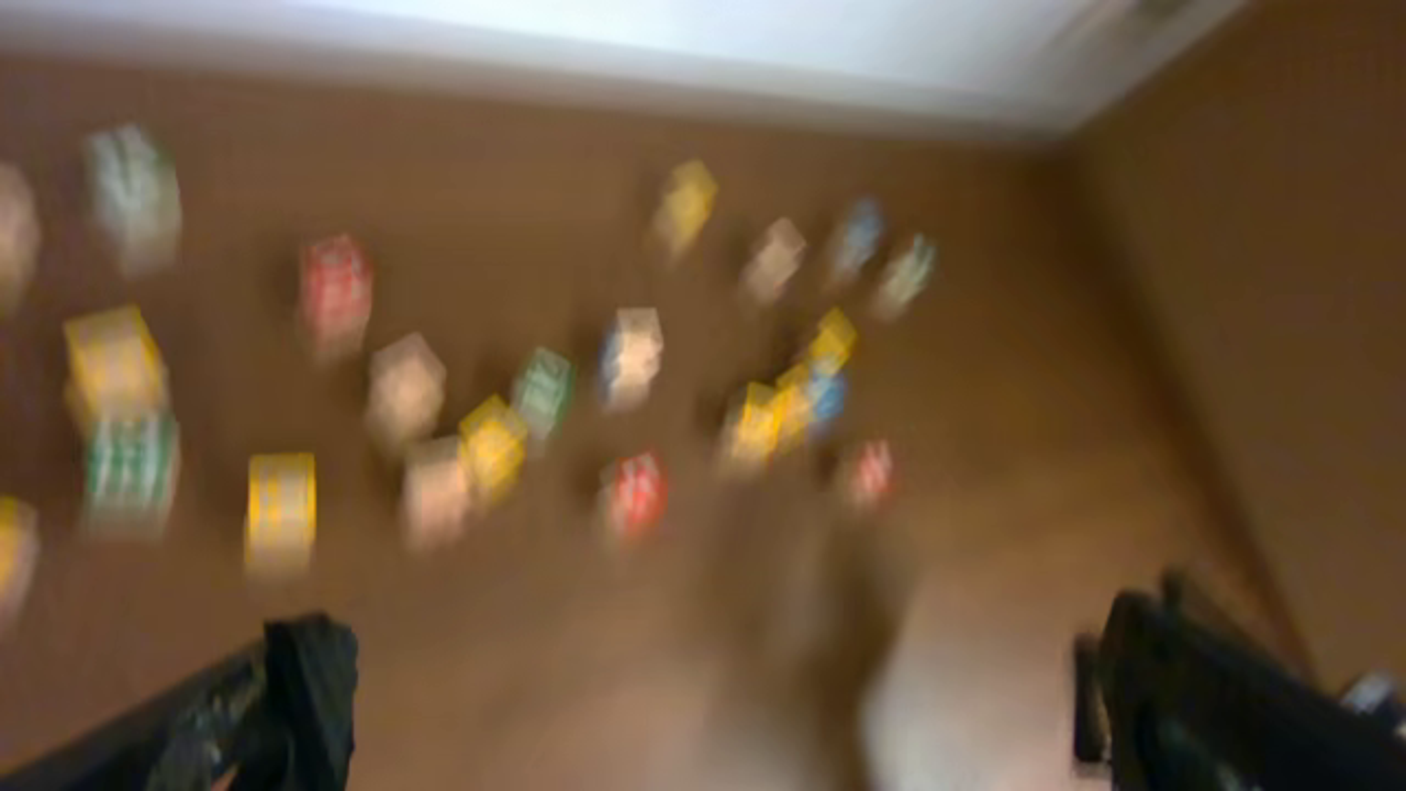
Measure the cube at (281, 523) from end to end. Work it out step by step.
Actual span: about 6.4 cm
Edge pixels: (281, 455), (281, 570)
Apparent span = 570 - 455 = 115 px
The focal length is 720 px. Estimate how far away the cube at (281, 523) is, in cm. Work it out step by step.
Depth = focal length * actual span / apparent span = 720 * 6.4 / 115 = 40.1 cm
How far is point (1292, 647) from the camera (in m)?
0.832
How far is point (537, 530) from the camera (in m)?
0.462
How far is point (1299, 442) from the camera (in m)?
0.817
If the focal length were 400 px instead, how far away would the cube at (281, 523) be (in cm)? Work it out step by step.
Depth = focal length * actual span / apparent span = 400 * 6.4 / 115 = 22.3 cm
